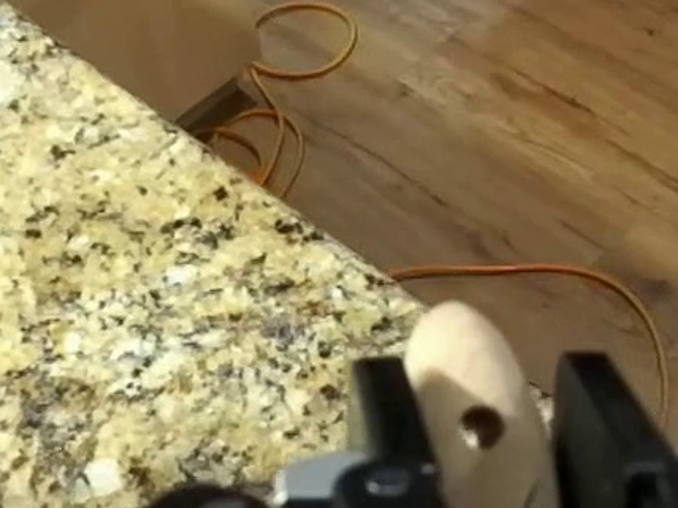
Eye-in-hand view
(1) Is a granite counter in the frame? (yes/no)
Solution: yes
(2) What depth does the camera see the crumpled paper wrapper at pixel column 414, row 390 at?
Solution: I'd need a view that shows the crumpled paper wrapper, and this one doesn't.
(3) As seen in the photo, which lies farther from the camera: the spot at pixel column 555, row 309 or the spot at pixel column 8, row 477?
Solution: the spot at pixel column 555, row 309
